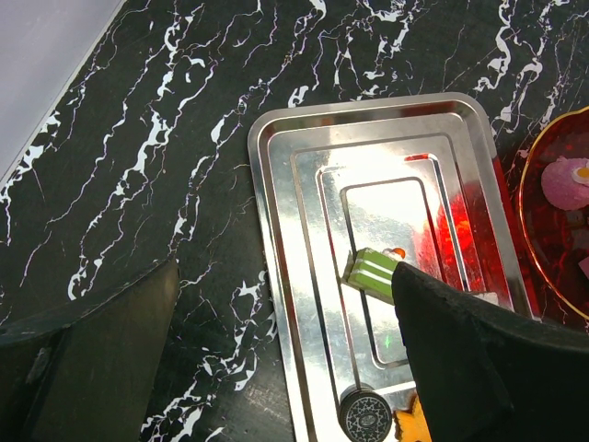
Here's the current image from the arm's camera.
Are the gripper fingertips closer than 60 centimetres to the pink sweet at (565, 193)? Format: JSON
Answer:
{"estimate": true}
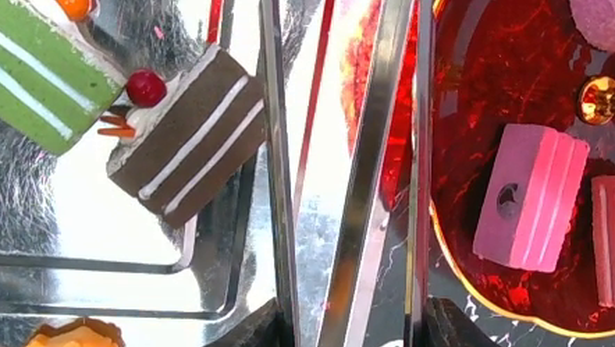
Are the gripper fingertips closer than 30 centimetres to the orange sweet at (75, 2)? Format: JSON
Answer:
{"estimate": true}
